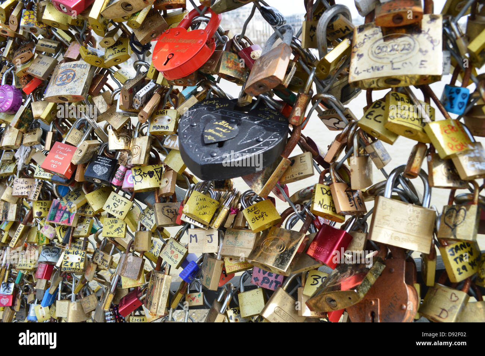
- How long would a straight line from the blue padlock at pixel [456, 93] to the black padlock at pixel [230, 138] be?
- Roughly 0.206 metres
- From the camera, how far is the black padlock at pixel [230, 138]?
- Roughly 0.517 metres
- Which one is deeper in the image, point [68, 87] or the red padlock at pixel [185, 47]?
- Point [68, 87]
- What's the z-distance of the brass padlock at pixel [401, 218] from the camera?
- Roughly 0.467 metres
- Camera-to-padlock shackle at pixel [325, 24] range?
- Roughly 0.493 metres
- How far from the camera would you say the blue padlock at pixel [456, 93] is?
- Roughly 0.462 metres
